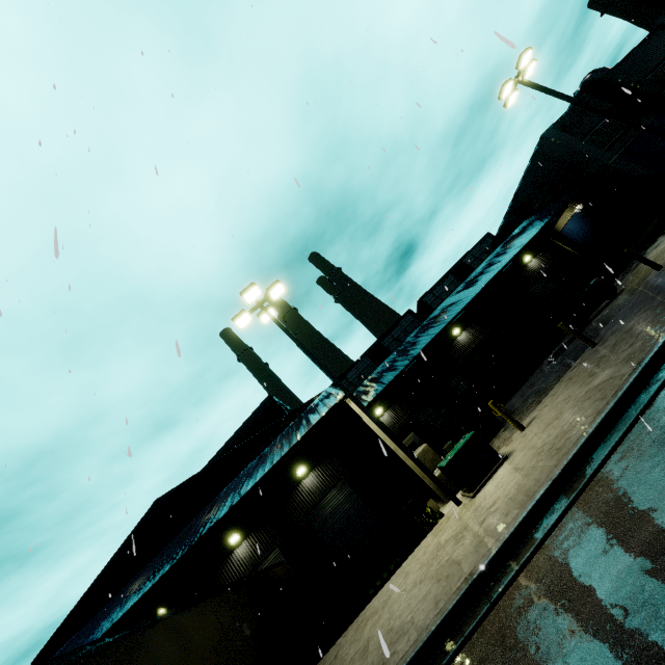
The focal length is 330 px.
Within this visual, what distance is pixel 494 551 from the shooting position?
5.39 m

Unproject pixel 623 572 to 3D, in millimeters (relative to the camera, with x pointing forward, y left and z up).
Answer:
(3359, -2945, -2420)

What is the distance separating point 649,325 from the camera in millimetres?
7688

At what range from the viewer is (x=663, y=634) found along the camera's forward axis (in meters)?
2.59

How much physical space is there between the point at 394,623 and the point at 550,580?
399 cm

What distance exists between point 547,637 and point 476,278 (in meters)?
25.5

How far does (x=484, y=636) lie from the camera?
4.45 m

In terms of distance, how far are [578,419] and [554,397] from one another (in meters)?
3.56

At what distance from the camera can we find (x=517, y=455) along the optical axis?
8539 millimetres

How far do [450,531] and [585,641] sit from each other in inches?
224

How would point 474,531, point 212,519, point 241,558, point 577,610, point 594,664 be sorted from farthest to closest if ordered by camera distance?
point 241,558 → point 212,519 → point 474,531 → point 577,610 → point 594,664

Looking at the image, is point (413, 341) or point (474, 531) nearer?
point (474, 531)

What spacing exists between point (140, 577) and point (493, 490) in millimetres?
17941

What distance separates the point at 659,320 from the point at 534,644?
734 cm

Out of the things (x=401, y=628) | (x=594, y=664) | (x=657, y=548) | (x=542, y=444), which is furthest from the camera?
(x=542, y=444)

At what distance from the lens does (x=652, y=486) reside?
3.97 meters

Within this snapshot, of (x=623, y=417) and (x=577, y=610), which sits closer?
(x=577, y=610)

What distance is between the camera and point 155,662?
7957 mm

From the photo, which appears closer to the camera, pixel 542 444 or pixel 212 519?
pixel 542 444

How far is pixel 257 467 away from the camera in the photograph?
16.8 metres

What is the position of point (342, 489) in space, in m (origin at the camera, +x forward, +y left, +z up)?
(18.84, -0.56, -8.92)

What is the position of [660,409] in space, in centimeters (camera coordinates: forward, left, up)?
(513, -506, -119)

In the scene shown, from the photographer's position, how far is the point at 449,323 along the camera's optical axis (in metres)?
21.4
